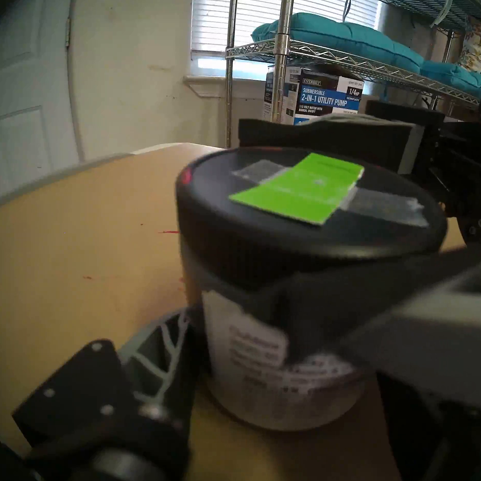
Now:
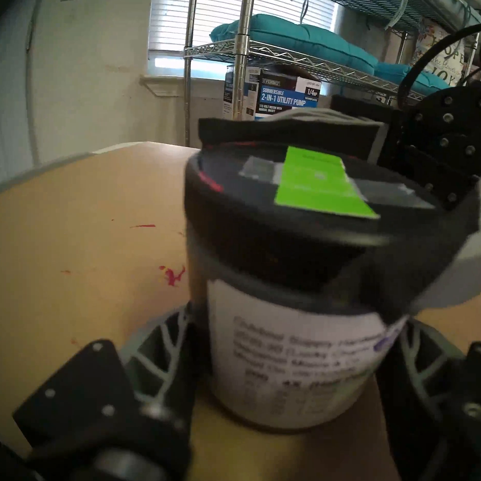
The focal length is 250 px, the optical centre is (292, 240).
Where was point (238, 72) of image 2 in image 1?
[278, 73]
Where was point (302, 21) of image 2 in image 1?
[344, 20]
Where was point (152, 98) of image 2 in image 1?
[195, 99]
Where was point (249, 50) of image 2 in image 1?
[290, 50]
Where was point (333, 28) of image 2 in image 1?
[377, 27]
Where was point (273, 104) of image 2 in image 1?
[314, 104]
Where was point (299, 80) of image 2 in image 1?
[341, 80]
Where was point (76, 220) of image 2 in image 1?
[105, 223]
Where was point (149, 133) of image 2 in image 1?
[192, 134]
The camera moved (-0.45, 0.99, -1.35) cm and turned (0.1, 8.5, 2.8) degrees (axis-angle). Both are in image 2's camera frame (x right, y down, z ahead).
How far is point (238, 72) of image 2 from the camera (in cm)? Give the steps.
Match in image 1: (278, 73)
Lens distortion: too large to triangulate
Depth by eye ≈ 51.6 cm
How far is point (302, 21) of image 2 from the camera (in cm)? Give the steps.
Match in image 1: (344, 20)
Lens distortion: too large to triangulate
Depth by eye ≈ 102.8 cm
